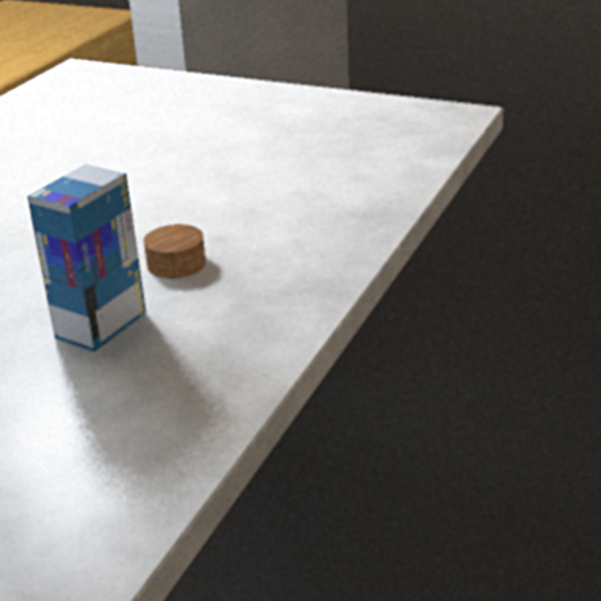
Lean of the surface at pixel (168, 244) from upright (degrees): 88
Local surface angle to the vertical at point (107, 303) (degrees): 0
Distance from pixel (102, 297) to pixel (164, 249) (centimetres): 11.5
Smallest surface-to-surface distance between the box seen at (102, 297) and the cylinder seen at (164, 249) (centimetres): 5.5
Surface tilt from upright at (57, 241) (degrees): 0
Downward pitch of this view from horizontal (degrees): 31
